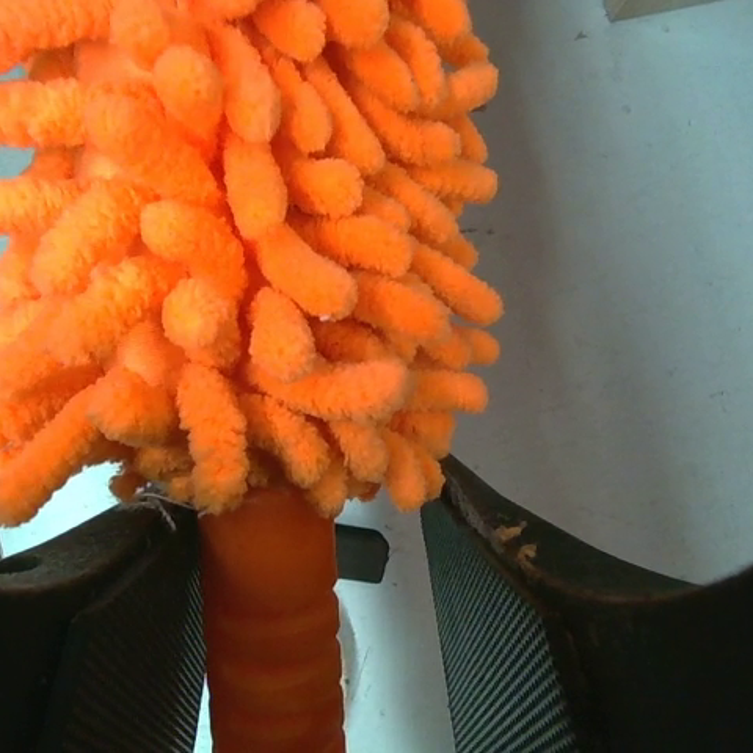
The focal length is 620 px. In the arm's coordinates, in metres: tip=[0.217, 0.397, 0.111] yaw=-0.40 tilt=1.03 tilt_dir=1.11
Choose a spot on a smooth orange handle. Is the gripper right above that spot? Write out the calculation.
Smooth orange handle: at (270, 628)
Spot straight below the gripper: (327, 455)
Offset right in the picture ≈ -0.013 m
Offset up in the picture ≈ -0.031 m
Picture right, in the arm's axes = (cos(yaw), sin(yaw)) = (cos(-0.40), sin(-0.40)) = (0.921, -0.389)
Picture up, in the arm's axes = (-sin(yaw), cos(yaw)) = (0.389, 0.921)
Move = offset right × picture right + offset up × picture up = -0.013 × (0.921, -0.389) + (-0.031) × (0.389, 0.921) = (-0.024, -0.023) m
New position = tip + move = (0.217, 0.397) + (-0.024, -0.023) = (0.193, 0.374) m
Distance to move = √((-0.024)² + (-0.023)²) = 0.033 m
Lined up (within 0.02 m)? 0.033 ≥ 0.02, so no
